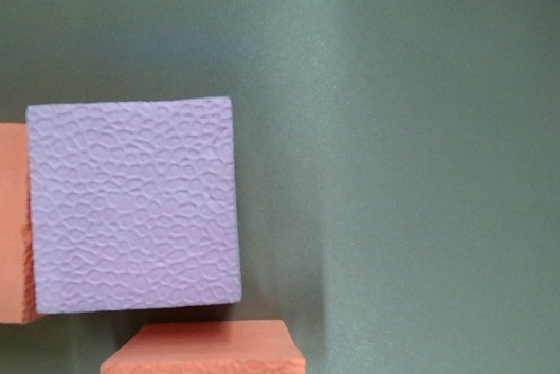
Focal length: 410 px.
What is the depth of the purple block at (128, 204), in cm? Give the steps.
Real size ≈ 5.8 cm
Edge pixels: (30, 210), (235, 199)
Size in the image = √((235 - 30)² + (210 - 199)²) = 205 px
Depth = focal length × real size / size in the image = 410 × 5.8 / 205 = 11.6 cm
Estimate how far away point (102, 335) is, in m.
0.178
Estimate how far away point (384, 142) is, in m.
0.178
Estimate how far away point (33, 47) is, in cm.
17.9
